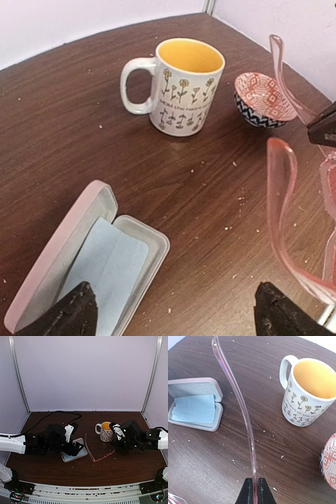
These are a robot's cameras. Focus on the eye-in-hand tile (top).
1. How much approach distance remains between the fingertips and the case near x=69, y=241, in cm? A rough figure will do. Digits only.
8
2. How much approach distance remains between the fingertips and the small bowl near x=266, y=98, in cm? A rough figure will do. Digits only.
36
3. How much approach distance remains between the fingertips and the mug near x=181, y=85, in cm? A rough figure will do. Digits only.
22
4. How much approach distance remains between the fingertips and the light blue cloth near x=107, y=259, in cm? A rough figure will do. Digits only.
11
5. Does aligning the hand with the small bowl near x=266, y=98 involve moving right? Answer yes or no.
Yes.
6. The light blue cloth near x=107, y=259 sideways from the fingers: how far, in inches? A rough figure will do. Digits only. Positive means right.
-3
